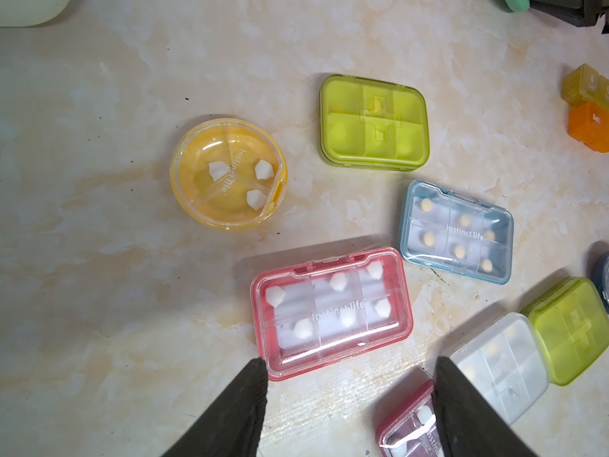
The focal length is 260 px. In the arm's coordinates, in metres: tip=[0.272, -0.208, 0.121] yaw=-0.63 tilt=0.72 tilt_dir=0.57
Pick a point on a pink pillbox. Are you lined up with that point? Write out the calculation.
Pink pillbox: pixel (330, 312)
Where the gripper would land, going straight down: (305, 333)
Offset right in the image ≈ 0.017 m
Offset up in the image ≈ 0.012 m
Image right, in the arm's axes = (cos(yaw), sin(yaw)) = (cos(-0.63), sin(-0.63)) = (0.808, -0.589)
Image up, in the arm's axes = (-sin(yaw), cos(yaw)) = (0.589, 0.808)
Move = offset right * image right + offset up * image up = 0.017 * (0.808, -0.589) + 0.012 * (0.589, 0.808) = (0.021, 0.000) m
Goal = tip + move = (0.272, -0.208) + (0.021, 0.000) = (0.293, -0.208) m
Distance to move = sqrt(0.021^2 + 0.000^2) = 0.021 m
Lined up (within 0.02 m)? 0.021 >= 0.02, so no
